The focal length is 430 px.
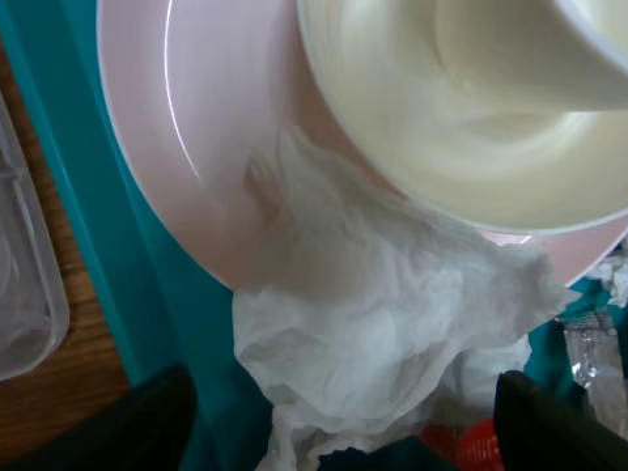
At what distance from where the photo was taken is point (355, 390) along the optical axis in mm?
132

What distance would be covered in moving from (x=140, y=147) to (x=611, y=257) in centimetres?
16.1

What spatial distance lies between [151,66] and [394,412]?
0.441 feet

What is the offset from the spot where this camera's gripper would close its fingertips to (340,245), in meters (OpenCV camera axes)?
(0.001, -0.031, 0.019)

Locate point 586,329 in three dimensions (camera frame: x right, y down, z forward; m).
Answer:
(0.100, 0.034, 0.148)

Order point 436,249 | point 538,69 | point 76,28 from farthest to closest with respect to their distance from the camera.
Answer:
point 76,28 > point 436,249 > point 538,69

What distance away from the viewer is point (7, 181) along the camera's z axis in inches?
6.30

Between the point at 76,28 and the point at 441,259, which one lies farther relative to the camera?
the point at 76,28

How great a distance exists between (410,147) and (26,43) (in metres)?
0.130

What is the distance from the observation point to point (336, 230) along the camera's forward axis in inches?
4.43

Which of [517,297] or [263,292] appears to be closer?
[517,297]

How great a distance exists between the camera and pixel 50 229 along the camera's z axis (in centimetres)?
16.7

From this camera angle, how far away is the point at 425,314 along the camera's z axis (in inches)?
4.68

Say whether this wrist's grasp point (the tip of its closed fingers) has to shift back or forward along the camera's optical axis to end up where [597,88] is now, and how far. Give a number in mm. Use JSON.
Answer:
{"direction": "back", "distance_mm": 21}

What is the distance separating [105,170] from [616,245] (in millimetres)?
181

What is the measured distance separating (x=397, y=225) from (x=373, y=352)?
43 millimetres

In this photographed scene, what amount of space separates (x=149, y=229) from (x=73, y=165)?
1.27 inches

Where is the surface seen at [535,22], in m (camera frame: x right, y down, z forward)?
(0.037, -0.036, 0.068)

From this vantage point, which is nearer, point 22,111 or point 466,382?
point 466,382

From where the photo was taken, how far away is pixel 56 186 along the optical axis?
14.9cm

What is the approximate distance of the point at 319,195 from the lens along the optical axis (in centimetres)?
11.1

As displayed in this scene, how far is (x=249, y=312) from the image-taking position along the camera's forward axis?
131 mm

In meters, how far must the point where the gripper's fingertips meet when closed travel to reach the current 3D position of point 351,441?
0.059

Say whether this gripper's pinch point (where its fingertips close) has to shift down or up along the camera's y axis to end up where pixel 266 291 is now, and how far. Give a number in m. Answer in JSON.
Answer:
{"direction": "up", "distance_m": 0.018}

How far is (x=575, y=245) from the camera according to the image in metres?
0.134

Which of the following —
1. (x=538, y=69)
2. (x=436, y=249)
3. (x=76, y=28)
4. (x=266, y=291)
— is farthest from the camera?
(x=76, y=28)

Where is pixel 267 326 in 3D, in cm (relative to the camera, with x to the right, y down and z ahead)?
(-1.4, 2.8, 13.0)
